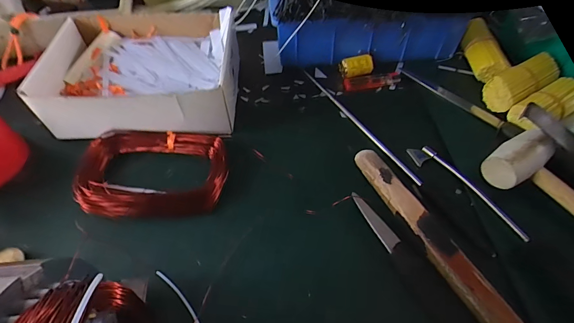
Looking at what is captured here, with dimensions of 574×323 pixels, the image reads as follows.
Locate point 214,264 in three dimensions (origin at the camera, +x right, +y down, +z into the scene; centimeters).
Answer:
(-7.4, 10.6, 34.4)

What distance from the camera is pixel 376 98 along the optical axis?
507 millimetres

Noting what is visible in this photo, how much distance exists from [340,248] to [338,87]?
27.9cm

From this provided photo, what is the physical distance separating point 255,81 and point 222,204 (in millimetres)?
220

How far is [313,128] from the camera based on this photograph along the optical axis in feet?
1.525

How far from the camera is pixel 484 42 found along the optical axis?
1.668 feet

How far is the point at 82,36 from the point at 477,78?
59.1 cm

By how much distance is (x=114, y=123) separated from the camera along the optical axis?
1.425ft

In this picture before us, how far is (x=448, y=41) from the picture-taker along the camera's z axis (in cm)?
51.1

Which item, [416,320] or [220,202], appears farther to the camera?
[220,202]

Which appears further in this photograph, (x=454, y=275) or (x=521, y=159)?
(x=521, y=159)

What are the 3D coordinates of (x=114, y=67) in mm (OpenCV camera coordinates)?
(-246, -134, 475)

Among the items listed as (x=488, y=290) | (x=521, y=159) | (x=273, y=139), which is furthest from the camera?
(x=273, y=139)

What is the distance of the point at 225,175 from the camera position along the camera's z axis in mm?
399

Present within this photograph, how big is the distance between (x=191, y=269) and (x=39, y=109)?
26.9cm

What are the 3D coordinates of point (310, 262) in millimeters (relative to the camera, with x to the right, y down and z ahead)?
(24, 105, 346)

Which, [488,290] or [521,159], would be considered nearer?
[488,290]

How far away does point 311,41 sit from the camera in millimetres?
500

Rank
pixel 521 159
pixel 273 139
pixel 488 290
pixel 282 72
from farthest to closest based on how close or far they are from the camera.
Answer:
pixel 282 72 > pixel 273 139 > pixel 521 159 > pixel 488 290

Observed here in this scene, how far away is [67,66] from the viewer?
0.463m

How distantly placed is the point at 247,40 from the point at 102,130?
0.944 ft

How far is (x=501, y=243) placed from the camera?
1.135 ft

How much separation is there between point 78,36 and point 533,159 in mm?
612
